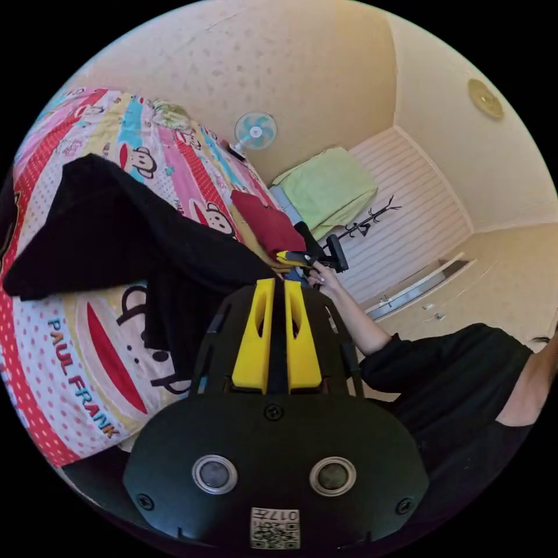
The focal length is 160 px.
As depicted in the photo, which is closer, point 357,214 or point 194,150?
point 194,150

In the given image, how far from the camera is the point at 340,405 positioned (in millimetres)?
49

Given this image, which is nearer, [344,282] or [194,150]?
[194,150]

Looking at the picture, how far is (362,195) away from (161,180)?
2.300 m

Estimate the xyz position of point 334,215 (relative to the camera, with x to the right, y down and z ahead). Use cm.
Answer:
(71.3, -95.6, 210.0)

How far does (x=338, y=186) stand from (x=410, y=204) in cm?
112.2

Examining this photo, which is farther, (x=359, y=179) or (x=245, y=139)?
(x=359, y=179)

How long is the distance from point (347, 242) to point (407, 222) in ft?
3.271

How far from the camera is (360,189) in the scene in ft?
6.232

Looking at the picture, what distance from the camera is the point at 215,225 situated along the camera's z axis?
572mm

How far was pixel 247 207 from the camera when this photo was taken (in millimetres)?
698

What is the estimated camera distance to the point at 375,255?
220.4cm

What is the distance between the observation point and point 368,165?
1.911 m

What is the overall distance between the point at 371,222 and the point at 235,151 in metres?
2.001

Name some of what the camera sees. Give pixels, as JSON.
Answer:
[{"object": "cartoon bedsheet", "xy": [64, 372]}, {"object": "black pants", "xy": [116, 232]}]

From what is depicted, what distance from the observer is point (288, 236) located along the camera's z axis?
0.717 metres

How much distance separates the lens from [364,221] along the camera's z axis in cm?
211.1

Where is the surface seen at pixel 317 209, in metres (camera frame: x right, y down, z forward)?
(0.480, -1.046, 2.116)
